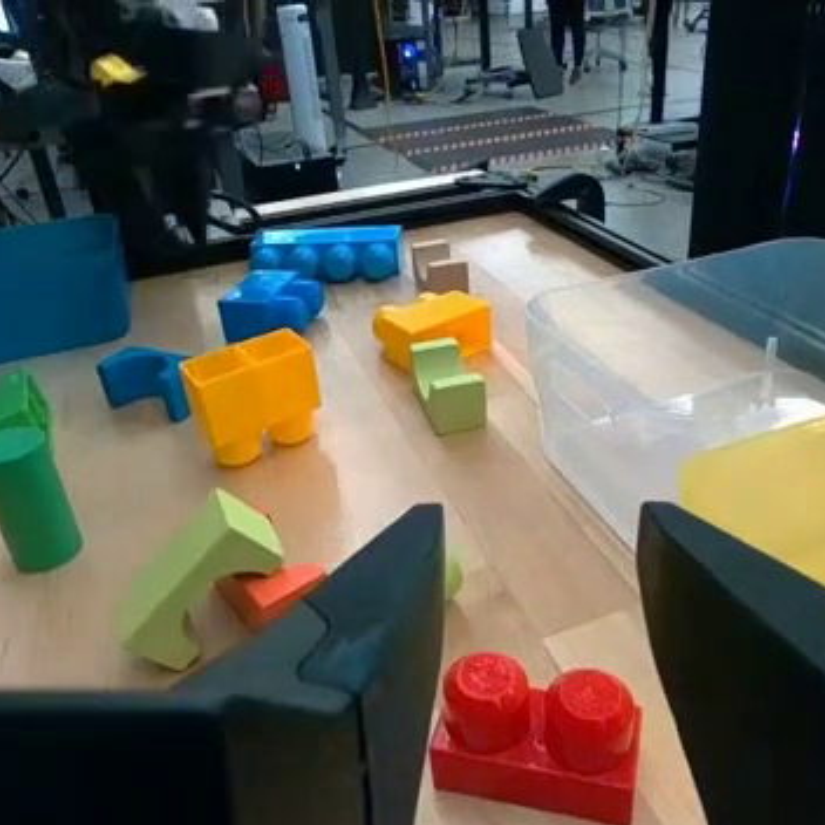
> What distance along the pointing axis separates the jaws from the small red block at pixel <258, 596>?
0.149 metres
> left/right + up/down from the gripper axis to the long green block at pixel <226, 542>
left 0.099 metres, then down 0.083 metres
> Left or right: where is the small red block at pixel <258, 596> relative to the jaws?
left
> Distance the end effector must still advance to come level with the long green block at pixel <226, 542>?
0.148 metres
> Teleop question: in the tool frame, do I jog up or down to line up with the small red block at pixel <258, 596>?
down
